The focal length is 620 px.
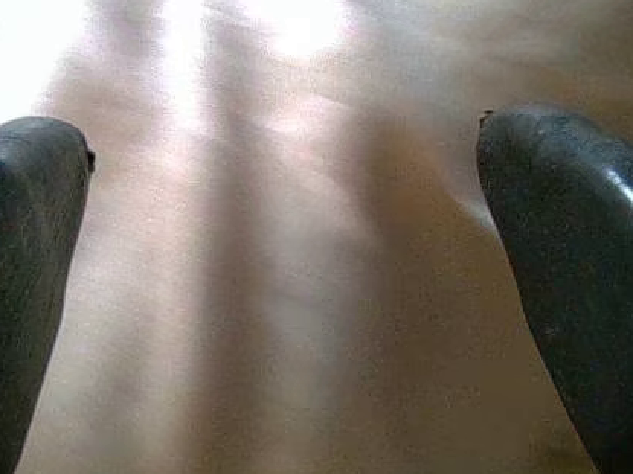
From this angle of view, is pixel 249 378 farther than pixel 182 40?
No

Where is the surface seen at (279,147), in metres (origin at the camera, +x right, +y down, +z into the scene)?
(-0.009, -0.022, 0.152)

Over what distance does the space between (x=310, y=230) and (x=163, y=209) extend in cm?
3.6

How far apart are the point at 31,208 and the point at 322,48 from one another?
0.11 meters

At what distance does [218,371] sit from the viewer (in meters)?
0.14

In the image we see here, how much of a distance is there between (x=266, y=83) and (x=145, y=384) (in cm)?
8.1

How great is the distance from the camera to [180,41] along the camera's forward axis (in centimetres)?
17.6

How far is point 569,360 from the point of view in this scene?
0.08m

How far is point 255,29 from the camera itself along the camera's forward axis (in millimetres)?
166

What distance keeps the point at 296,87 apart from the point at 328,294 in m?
0.06

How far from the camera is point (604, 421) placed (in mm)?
71

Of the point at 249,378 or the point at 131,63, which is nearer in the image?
the point at 249,378

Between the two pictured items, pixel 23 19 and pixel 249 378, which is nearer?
pixel 249 378

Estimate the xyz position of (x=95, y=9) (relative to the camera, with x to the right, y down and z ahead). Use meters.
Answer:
(-0.068, -0.070, 0.183)

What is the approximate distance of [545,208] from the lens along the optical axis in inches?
3.17

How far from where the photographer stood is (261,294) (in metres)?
0.14

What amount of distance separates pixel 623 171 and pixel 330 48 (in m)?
0.10

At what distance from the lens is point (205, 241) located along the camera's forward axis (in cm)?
14.6

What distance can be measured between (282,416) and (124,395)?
0.116 feet

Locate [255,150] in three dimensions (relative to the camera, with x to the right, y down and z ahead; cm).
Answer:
(-1.6, -2.2, 15.3)

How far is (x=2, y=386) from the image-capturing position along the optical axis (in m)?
0.07
